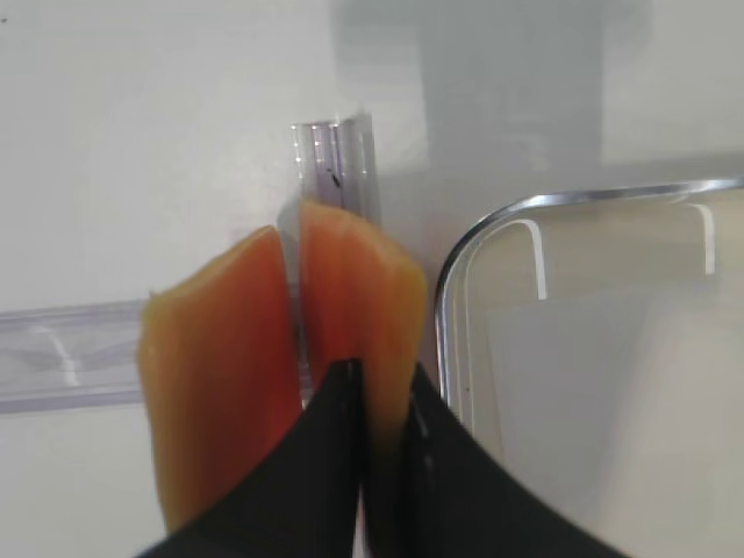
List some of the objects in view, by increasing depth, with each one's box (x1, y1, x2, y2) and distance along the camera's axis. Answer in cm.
- clear plastic tray: [436, 180, 744, 557]; 18.4 cm
- clear plastic strip: [0, 113, 379, 414]; 18.8 cm

